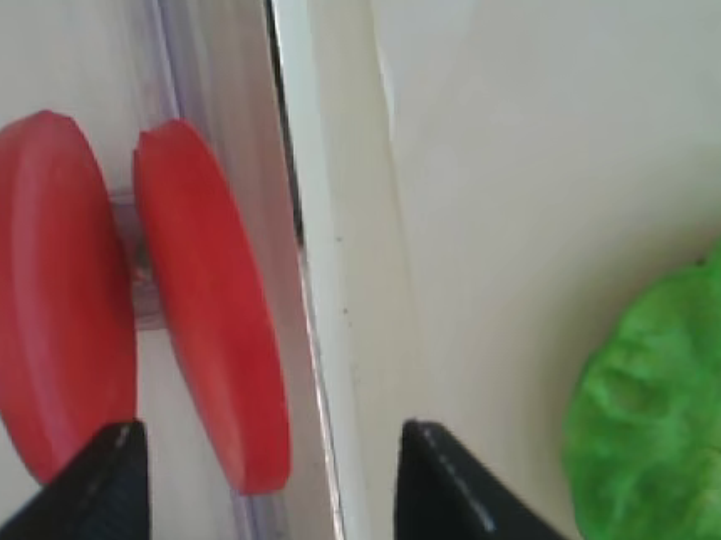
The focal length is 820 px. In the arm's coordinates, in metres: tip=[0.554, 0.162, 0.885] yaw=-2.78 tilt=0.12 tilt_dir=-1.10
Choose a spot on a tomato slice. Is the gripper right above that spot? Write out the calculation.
Tomato slice: at (208, 280)
Where the gripper would land: (274, 398)
Offset right in the image ~ -0.011 m
Offset up in the image ~ 0.020 m
Image right, in the arm's axes = (cos(yaw), sin(yaw)) = (cos(-2.78), sin(-2.78)) = (-0.935, -0.354)
Image up, in the arm's axes = (-sin(yaw), cos(yaw)) = (0.354, -0.935)
Move = offset right * image right + offset up * image up = -0.011 * (-0.935, -0.354) + 0.020 * (0.354, -0.935) = (0.017, -0.015) m
Target = tip + move = (0.554, 0.162) + (0.017, -0.015) = (0.571, 0.147) m
Length of the move = sqrt(0.017**2 + (-0.015)**2) = 0.023 m
Lined up (within 0.02 m)? 0.023 >= 0.02, so no
